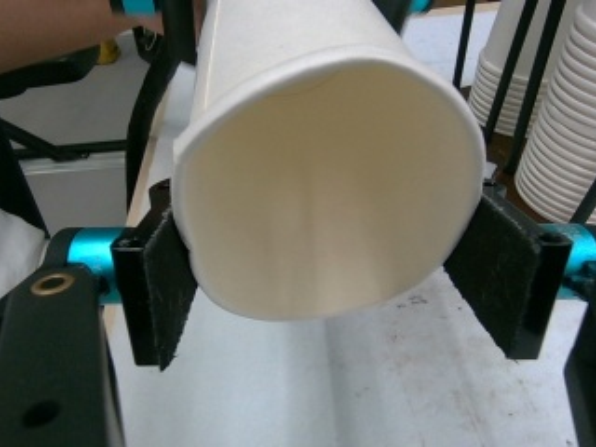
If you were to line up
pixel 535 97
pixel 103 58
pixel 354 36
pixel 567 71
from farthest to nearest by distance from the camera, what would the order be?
pixel 103 58 > pixel 535 97 > pixel 567 71 > pixel 354 36

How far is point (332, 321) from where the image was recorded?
0.209m

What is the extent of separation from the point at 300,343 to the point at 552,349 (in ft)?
0.387

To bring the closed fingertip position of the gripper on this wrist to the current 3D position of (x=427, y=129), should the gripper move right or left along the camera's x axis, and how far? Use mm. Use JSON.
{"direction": "right", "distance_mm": 21}

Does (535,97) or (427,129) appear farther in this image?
(535,97)

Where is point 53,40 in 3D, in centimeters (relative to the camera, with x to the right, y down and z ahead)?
(-17.5, -13.1, 28.4)

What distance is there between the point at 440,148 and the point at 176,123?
0.321m

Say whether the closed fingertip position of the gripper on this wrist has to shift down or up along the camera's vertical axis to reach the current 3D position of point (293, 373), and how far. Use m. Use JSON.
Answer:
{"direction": "down", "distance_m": 0.064}

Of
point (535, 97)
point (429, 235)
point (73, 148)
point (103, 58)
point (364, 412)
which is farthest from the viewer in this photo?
point (103, 58)

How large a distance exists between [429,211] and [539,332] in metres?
0.034

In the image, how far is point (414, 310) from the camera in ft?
0.690

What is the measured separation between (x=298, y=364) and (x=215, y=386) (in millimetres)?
41

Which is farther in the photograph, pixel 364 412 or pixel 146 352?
pixel 364 412

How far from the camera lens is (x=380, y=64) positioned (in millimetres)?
69

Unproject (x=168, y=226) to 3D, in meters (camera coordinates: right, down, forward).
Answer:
(-0.027, 0.001, 0.083)

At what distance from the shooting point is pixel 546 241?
75 mm

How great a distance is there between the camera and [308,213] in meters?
0.110

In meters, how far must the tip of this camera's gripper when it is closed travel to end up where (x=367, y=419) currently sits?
0.101

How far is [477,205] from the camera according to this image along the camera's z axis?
3.65 inches

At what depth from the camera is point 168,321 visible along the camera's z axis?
8.3 cm

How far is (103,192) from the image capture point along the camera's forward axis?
4.356 feet

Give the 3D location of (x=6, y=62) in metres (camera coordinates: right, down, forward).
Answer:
(-0.216, -0.120, 0.294)

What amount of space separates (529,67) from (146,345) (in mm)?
286

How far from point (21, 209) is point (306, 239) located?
440 millimetres

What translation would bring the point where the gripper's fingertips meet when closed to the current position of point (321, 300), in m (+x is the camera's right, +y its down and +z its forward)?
(0.000, 0.015, 0.001)

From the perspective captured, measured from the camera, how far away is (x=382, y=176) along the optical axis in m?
0.102
